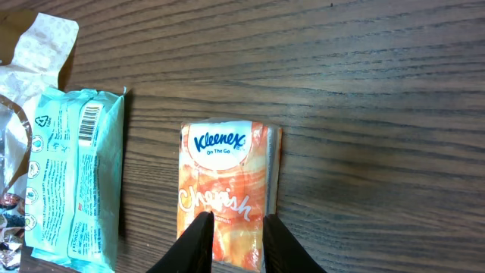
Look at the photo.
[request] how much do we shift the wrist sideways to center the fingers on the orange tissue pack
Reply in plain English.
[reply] 0.3 centimetres to the right or so.
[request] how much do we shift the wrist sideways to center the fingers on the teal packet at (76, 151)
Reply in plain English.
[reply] 11.4 centimetres to the left or so.
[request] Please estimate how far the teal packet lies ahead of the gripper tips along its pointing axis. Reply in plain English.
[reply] Around 7.7 centimetres to go.
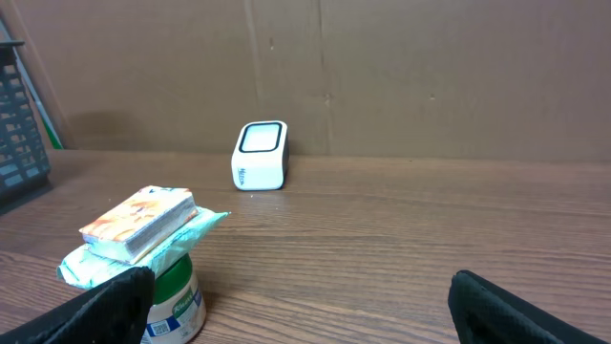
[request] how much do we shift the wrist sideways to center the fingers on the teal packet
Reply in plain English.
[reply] 16.5 centimetres to the left or so.
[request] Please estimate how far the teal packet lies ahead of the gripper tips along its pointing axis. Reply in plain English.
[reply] Around 10.8 centimetres to go.
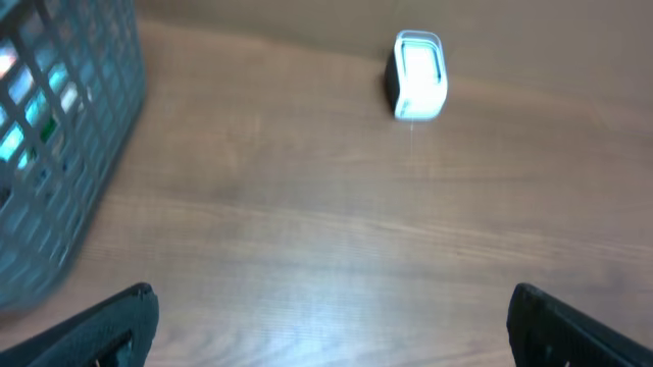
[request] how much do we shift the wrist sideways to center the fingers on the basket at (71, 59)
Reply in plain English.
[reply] 22.3 centimetres to the left or so.
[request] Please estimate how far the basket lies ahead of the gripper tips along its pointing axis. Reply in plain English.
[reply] Around 23.3 centimetres to go.
